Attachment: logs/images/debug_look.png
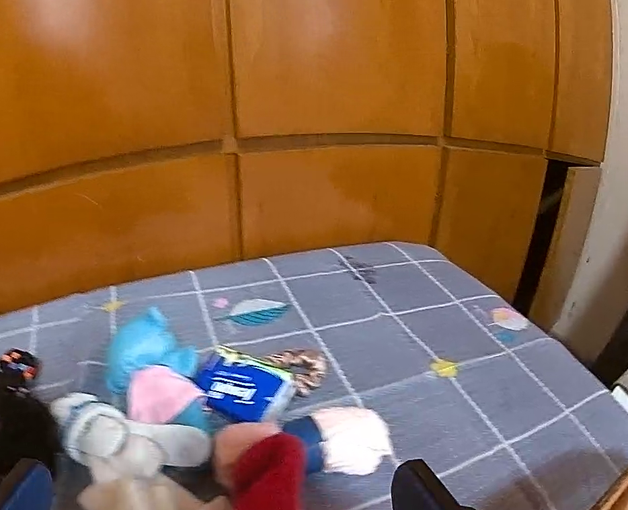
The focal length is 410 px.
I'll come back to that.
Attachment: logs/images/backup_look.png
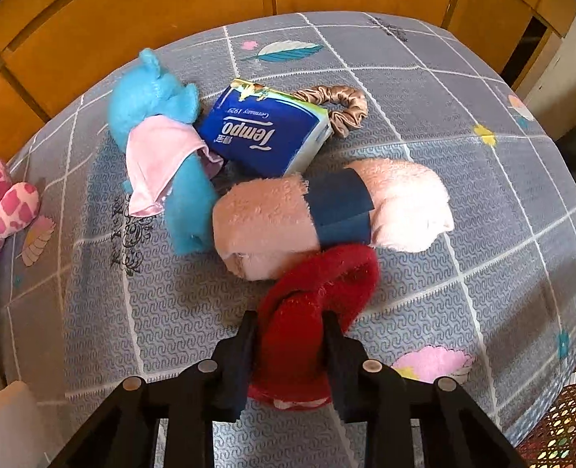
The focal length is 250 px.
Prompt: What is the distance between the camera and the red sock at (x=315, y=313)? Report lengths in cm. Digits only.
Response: 9.5

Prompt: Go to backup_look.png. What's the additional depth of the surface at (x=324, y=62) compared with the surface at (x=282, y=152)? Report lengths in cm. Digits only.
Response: 7.5

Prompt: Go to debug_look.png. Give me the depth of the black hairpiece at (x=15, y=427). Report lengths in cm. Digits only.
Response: 23.9

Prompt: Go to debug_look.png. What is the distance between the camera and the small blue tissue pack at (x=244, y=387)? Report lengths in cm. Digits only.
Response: 30.7

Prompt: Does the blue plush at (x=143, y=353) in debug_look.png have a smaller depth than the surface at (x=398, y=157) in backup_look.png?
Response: no

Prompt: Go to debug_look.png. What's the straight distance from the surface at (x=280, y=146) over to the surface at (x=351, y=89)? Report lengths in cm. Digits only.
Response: 14.0

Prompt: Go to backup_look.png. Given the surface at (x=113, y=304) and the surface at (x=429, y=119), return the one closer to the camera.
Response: surface at (x=113, y=304)

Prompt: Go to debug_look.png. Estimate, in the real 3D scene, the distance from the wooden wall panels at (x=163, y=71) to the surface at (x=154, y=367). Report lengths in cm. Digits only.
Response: 35.1

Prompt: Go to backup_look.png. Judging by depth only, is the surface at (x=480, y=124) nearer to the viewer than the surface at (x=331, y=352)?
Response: no

